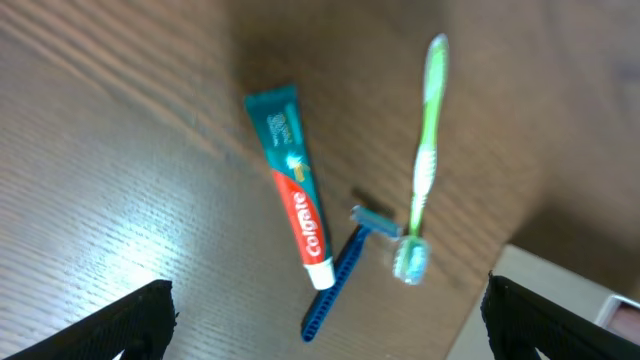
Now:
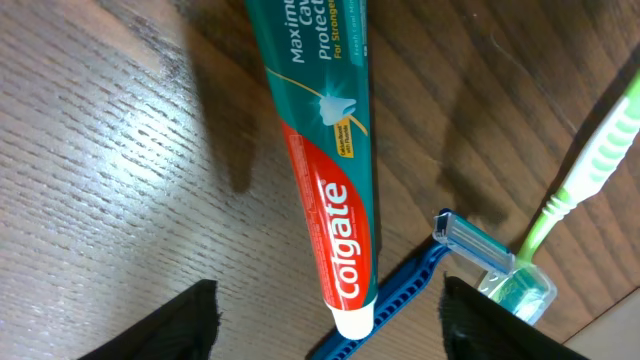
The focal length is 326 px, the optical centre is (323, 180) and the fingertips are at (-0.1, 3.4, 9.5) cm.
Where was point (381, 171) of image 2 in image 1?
[322, 192]
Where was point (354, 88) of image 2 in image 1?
[300, 152]
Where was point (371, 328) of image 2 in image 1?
[334, 282]
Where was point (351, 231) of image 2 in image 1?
[310, 216]
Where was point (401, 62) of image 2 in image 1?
[319, 141]
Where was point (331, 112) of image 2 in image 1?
[292, 163]
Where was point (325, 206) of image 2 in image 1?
[295, 204]
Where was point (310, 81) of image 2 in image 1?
[282, 151]
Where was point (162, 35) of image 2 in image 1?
[224, 144]
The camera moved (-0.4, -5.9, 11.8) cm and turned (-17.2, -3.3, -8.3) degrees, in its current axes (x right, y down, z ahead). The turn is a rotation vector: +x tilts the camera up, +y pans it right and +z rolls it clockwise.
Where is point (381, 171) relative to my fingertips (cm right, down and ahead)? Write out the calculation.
In image 1: (322, 192)
Lens distortion: small
With the camera's turn undone = (322, 192) rotated by (17.2, 3.3, 8.3) degrees = (347, 93)
Parallax in y = 93 - 171 = -78 px
Pixels from centre = 93 - 180 = -87 px
Depth = (focal length * move down - pixels from centre * move ahead) / parallax = (326 * (-5.9) - (-87) * 11.8) / (-78) = (-1923.4 - (-1026.6)) / (-78) = -896.8 / (-78) = 11.5 cm
Right of the camera = (x - centre x) * depth / focal length = (381 - 323) * 11.5 / 326 = 2.0 cm
Down from the camera = (y - centre y) * depth / focal length = (171 - 180) * 11.5 / 326 = -0.3 cm
Offset = (right, down, depth) - fingertips = (2.0, -0.3, 11.5) - (-0.1, 3.4, 9.5) = (2.1, -3.7, 2.0) cm
Between the fingers? no
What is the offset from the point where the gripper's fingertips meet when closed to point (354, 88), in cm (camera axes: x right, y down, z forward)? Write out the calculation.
In image 1: (300, 152)
Lens distortion: small
With the camera's turn undone = (300, 152) rotated by (17.2, 3.3, 8.3) degrees = (330, 46)
Parallax in y = 46 - 88 = -42 px
Pixels from centre = 46 - 180 = -134 px
Depth = (focal length * move down - pixels from centre * move ahead) / parallax = (326 * (-5.9) - (-134) * 11.8) / (-42) = (-1923.4 - (-1581.2)) / (-42) = -342.2 / (-42) = 8.1 cm
Right of the camera = (x - centre x) * depth / focal length = (354 - 323) * 8.1 / 326 = 0.8 cm
Down from the camera = (y - centre y) * depth / focal length = (88 - 180) * 8.1 / 326 = -2.3 cm
Offset = (right, down, depth) - fingertips = (0.8, -2.3, 8.1) - (-0.1, 3.4, 9.5) = (0.9, -5.7, -1.4) cm
Between the fingers? no
